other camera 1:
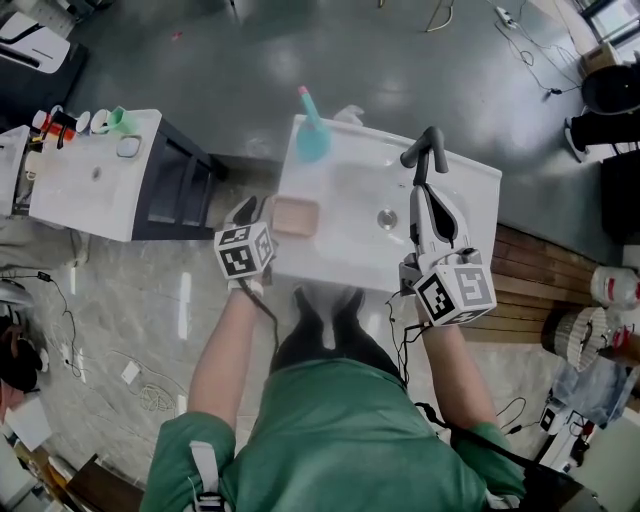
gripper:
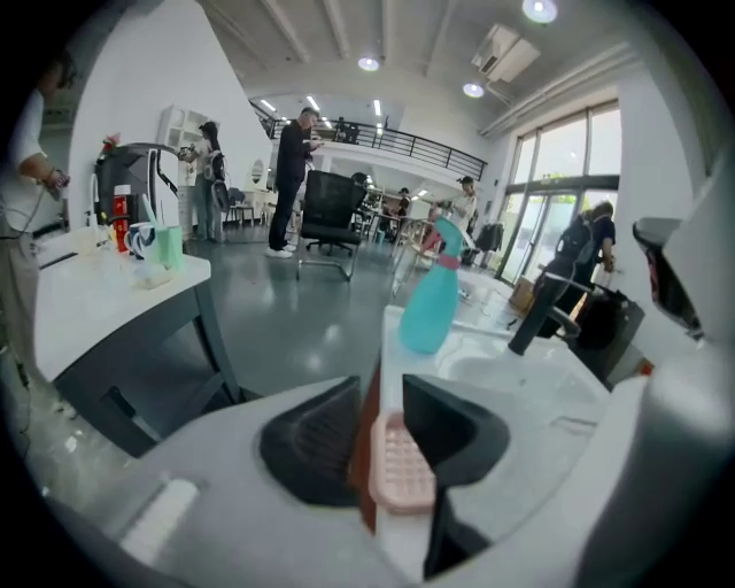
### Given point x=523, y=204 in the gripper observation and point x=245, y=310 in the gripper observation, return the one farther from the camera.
Point x=523, y=204 in the gripper observation.

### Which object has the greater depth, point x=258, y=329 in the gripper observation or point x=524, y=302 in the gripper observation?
Point x=524, y=302 in the gripper observation sits farther back.

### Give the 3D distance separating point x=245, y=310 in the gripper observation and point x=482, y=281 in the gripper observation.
3.64 metres or so.

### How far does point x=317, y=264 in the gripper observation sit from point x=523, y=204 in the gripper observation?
It's about 4.78 metres.

